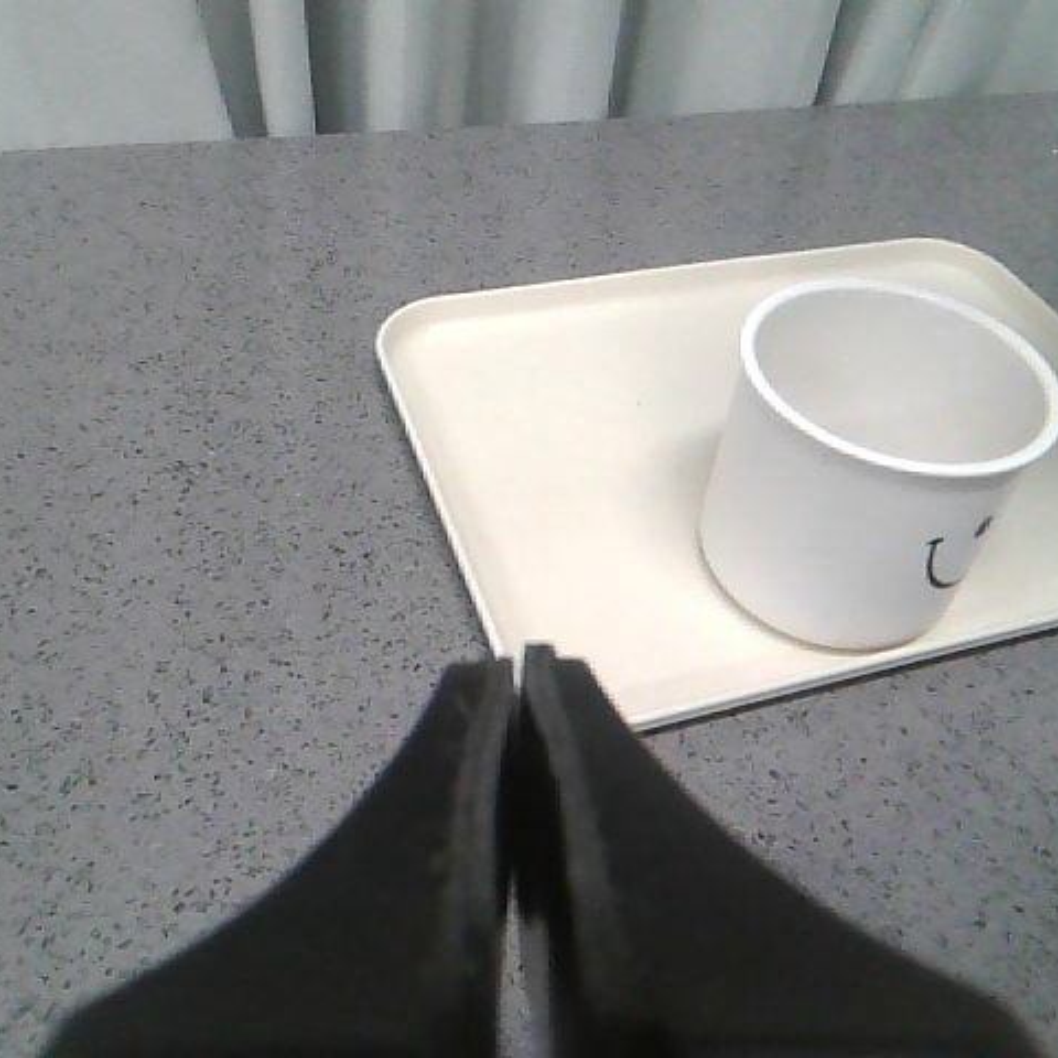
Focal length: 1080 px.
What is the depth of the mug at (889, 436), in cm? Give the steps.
True span ≈ 11.6 cm
Edge pixels: (841, 647), (923, 290)
Span in the image = √((923 − 841)² + (647 − 290)²) = 366 px
Distance from the camera = focal length × true span ÷ span in the image = 1080 × 11.6 ÷ 366 = 34.2 cm
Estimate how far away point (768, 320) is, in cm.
33.0
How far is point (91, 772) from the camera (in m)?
0.298
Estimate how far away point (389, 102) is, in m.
0.599
